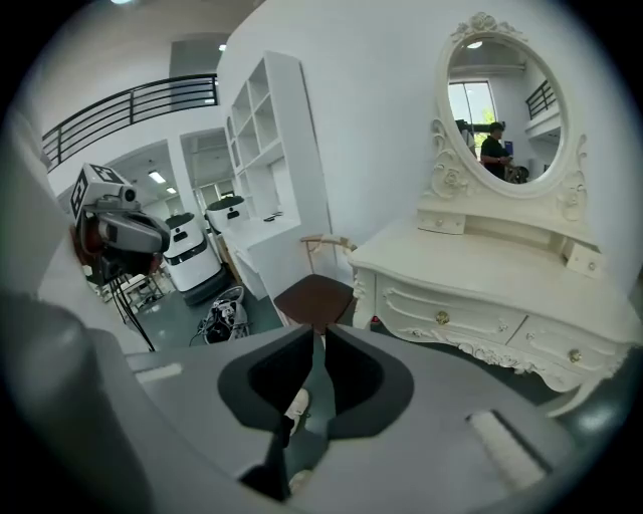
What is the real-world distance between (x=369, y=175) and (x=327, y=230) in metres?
0.495

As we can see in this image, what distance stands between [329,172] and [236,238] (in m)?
0.798

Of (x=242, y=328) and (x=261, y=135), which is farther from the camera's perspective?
(x=242, y=328)

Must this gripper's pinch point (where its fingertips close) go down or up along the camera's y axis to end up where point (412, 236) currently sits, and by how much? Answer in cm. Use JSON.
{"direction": "up", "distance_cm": 12.2}

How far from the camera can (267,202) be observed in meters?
1.473

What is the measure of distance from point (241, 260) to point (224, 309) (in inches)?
19.17

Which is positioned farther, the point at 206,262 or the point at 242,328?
the point at 206,262

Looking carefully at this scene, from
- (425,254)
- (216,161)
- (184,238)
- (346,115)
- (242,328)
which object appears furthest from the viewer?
(216,161)

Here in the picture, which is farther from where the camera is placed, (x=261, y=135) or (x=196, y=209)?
(x=196, y=209)

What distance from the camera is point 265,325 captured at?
124.6 centimetres

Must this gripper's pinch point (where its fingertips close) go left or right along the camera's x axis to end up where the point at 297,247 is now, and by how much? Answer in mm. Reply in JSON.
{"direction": "left", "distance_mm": 151}

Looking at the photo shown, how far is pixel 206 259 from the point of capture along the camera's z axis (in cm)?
164.6

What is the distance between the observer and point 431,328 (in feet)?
1.158

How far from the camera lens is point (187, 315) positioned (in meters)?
1.448

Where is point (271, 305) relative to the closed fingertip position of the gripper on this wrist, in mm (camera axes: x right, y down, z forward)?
(-502, 462, 1348)

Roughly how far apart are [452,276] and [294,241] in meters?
0.828

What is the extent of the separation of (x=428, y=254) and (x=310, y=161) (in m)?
0.879

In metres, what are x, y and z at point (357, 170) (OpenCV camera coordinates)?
(0.204, -0.495, 0.810)

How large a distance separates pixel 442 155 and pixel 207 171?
195.01 inches

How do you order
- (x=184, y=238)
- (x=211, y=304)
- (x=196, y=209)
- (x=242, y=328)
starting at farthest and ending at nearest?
(x=196, y=209) > (x=211, y=304) > (x=184, y=238) > (x=242, y=328)

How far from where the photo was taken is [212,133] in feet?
6.856

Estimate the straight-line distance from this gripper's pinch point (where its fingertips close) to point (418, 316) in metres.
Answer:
0.398

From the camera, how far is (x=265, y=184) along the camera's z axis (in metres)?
1.411

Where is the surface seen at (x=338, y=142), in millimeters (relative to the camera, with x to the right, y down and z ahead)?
(97, -688, 800)

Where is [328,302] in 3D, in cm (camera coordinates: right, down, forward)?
(3.2, 26.4, 81.5)

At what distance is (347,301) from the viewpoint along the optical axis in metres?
0.800

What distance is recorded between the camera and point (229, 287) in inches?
72.64
